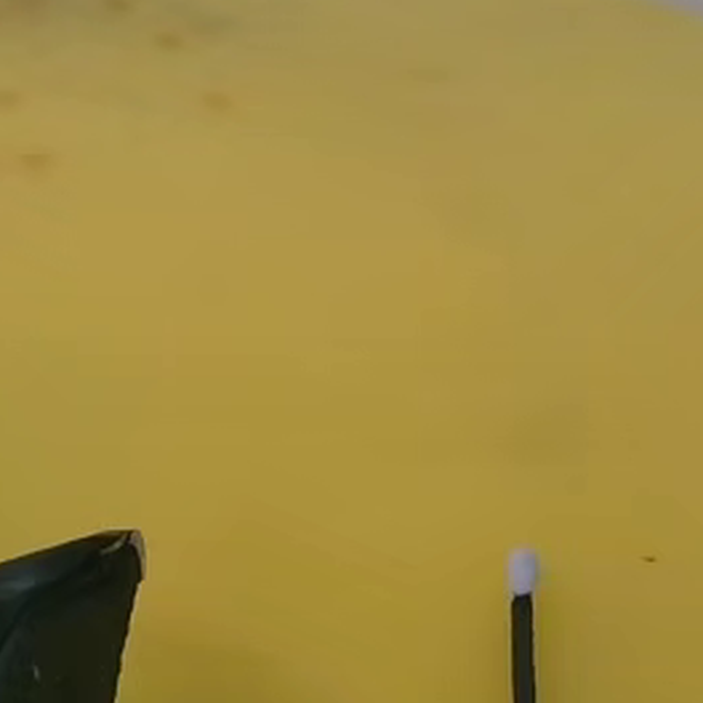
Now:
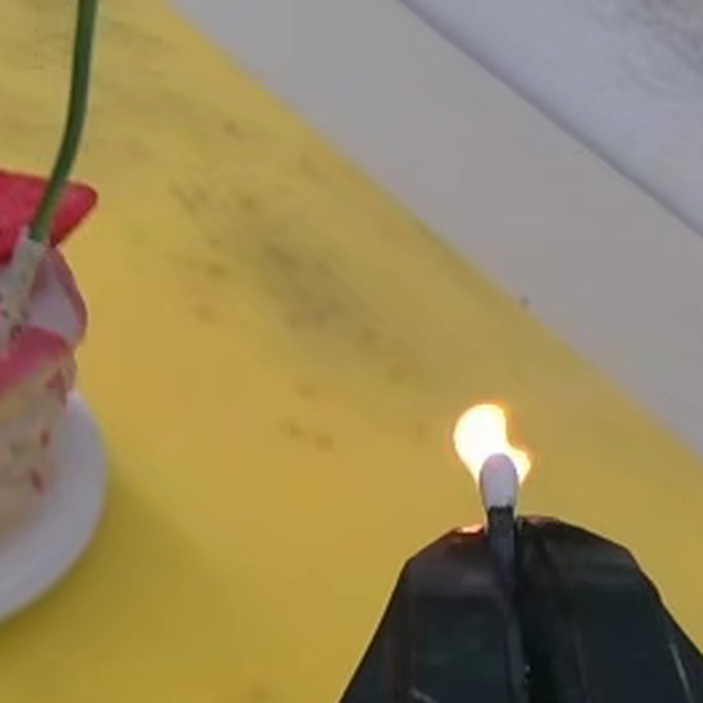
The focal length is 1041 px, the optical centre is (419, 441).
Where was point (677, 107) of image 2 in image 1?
out of view
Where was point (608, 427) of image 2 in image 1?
[552, 25]
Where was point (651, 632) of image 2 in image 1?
on the gripper
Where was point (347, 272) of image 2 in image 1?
out of view
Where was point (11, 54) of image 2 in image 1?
out of view
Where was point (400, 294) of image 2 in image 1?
out of view
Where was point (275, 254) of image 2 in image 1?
out of view
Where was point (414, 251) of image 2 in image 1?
out of view
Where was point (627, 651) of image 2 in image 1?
on the gripper
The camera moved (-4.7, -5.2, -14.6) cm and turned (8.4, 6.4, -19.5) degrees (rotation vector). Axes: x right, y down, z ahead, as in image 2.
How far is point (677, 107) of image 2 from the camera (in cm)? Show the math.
Match in image 1: out of view, so can't triangulate
Estimated depth ≈ 67.9 cm
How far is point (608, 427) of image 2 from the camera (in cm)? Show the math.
Match in image 1: (552, 25)
Lens distortion: small
Without the rotation = (552, 25) rotated by (-8.4, -6.4, 19.5) degrees = (533, 240)
Shift in y = 240 - 427 = -187 px
Pixels from centre = 240 - 441 = -201 px
Depth = (focal length · move down - pixels from centre · move ahead) / shift = (1041 · (-5.2) - (-201) · (-14.6)) / (-187) = (-5413.2 - 2934.6) / (-187) = -8347.8 / (-187) = 44.6 cm
